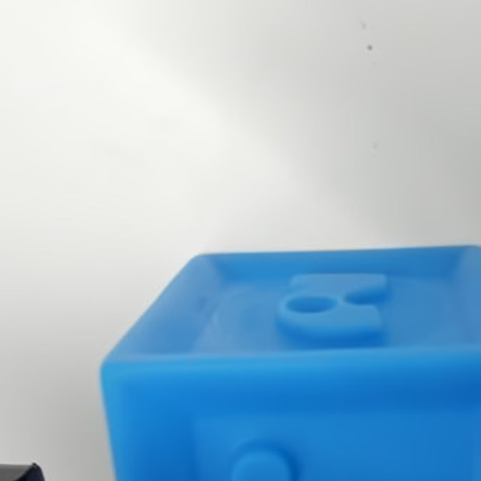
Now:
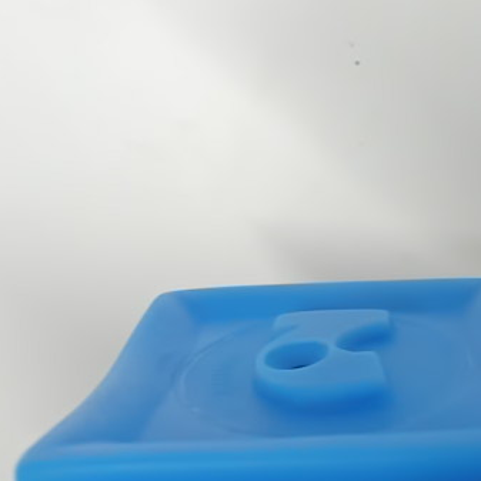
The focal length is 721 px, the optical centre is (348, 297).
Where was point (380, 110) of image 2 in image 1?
[397, 105]
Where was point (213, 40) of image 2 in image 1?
[193, 19]
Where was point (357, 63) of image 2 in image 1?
[370, 47]
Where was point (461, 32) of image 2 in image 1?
out of view
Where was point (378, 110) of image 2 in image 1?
[395, 105]
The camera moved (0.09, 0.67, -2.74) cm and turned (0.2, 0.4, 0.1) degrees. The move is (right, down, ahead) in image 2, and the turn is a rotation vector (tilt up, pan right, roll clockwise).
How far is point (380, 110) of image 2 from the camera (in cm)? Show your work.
Match in image 1: (397, 105)
Lens distortion: small
Corrected for the turn = (397, 105) rotated by (-0.2, -0.4, -0.1) degrees = (392, 108)
Disparity in x = 392 − 380 = 12 px
Pixels from centre = 392 − 348 = 44 px
Depth = (focal length × move right − pixels from centre × move ahead) / disparity = (721 × 0.09 − 44 × (-2.74)) / 12 = (64.89 − (-120.56)) / 12 = 185.45 / 12 = 15.5 cm
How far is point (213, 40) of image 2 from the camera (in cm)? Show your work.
Match in image 1: (193, 19)
Lens distortion: small
Corrected for the turn = (193, 19) rotated by (-0.2, -0.4, -0.1) degrees = (187, 22)
Disparity in x = 187 − 213 = -26 px
Pixels from centre = 187 − 348 = -161 px
Depth = (focal length × move right − pixels from centre × move ahead) / disparity = (721 × 0.09 − (-161) × (-2.74)) / (-26) = (64.89 − 441.14) / (-26) = -376.25 / (-26) = 14.5 cm
